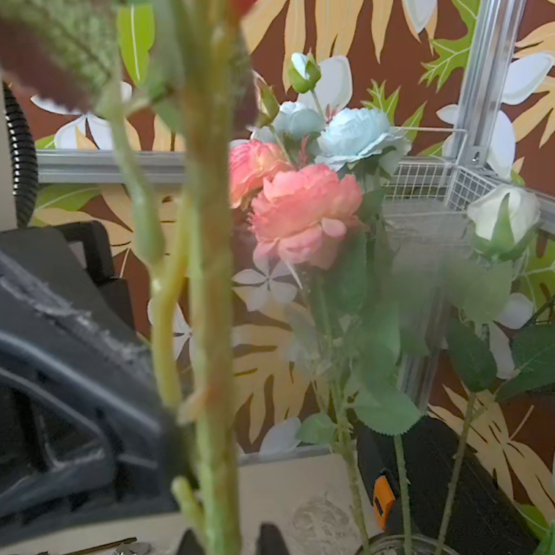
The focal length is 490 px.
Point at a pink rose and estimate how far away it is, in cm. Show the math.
Pixel: (304, 207)
Opposite edges: (252, 208), (359, 221)
Size in the image = √((359 − 252)² + (221 − 208)²) = 108 px
Physical size ≈ 6.7 cm
Depth = focal length × physical size / size in the image = 490 × 6.7 / 108 = 30.4 cm
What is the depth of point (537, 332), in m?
0.38
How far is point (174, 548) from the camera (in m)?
0.59
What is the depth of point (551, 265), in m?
0.56
